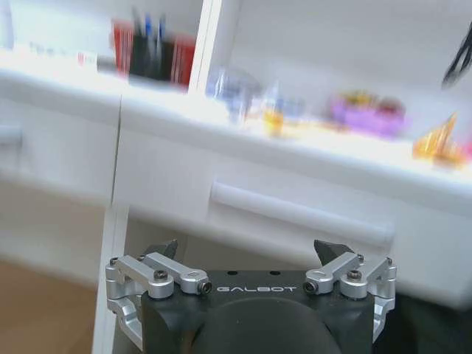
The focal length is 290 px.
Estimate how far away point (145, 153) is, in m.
0.365
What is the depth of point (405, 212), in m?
0.333
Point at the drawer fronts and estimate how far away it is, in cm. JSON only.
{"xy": [310, 214], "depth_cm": 34.3}
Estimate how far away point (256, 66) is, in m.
0.758
